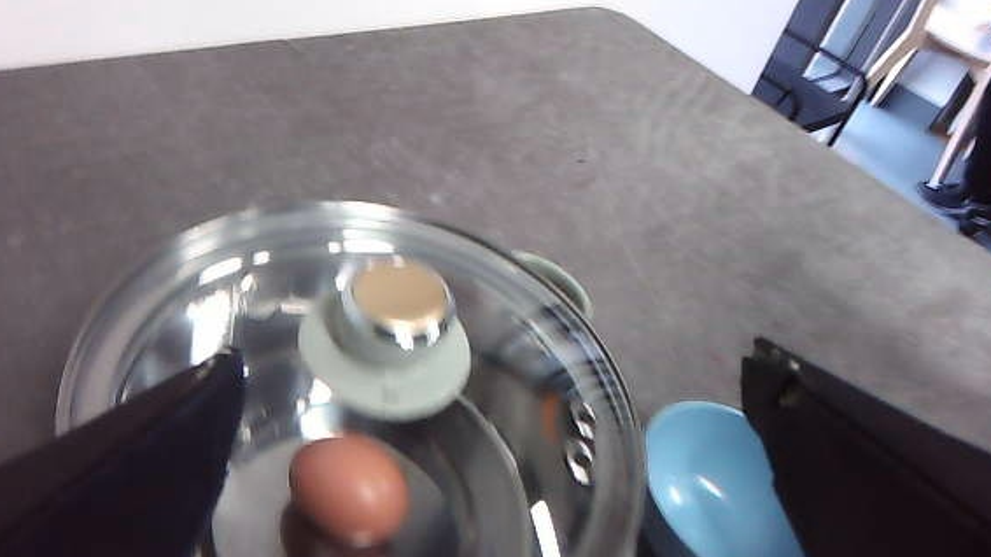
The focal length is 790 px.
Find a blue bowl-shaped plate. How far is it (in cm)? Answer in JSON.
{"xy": [718, 529], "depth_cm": 48.3}
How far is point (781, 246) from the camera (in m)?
0.776
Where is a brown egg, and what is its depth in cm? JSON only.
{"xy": [349, 487], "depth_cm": 36.3}
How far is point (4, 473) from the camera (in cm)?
8.9
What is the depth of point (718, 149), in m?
0.902
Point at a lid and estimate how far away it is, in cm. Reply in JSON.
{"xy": [375, 321], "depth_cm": 30.1}
